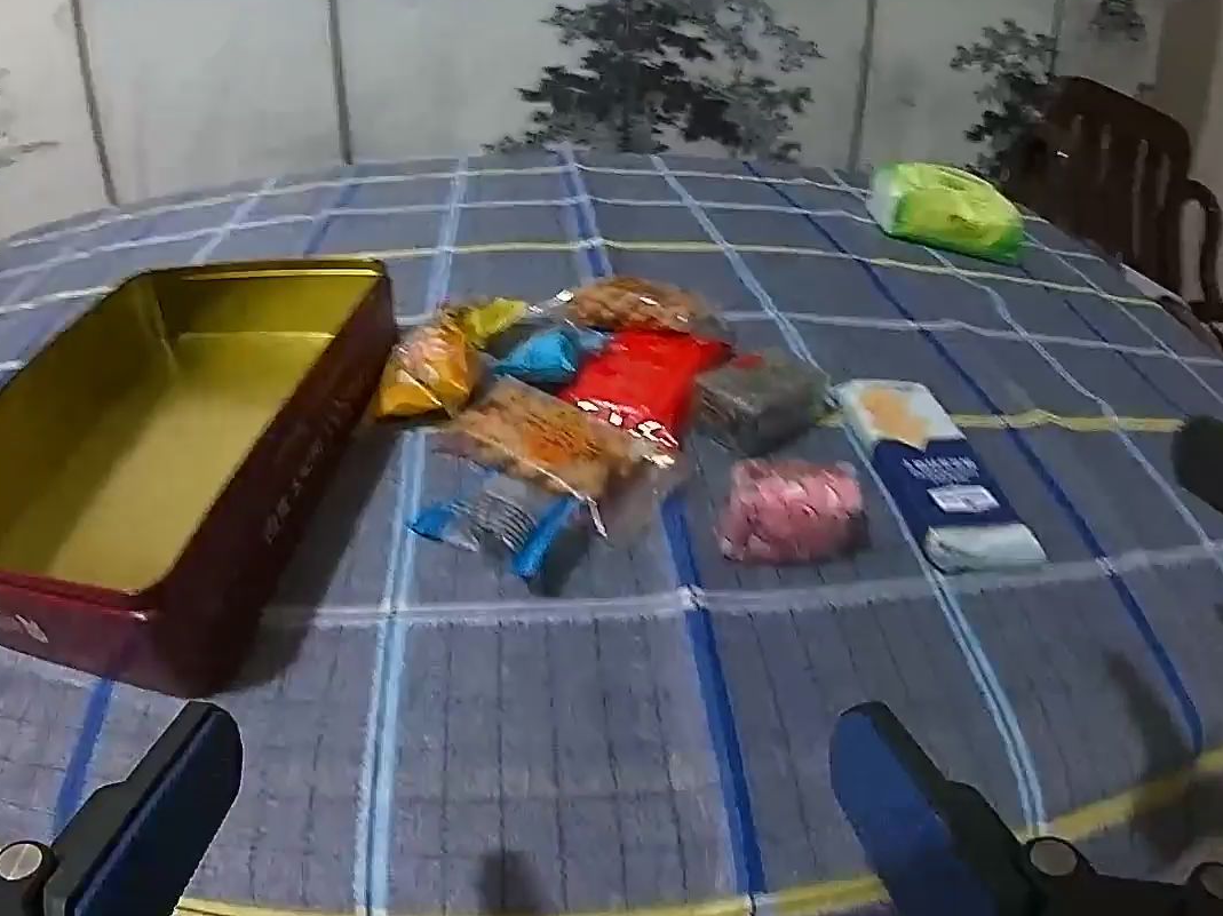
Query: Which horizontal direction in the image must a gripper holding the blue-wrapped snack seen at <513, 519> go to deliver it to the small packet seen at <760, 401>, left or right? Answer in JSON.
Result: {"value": "right"}
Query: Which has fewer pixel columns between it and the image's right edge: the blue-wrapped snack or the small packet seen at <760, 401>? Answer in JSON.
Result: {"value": "the small packet"}
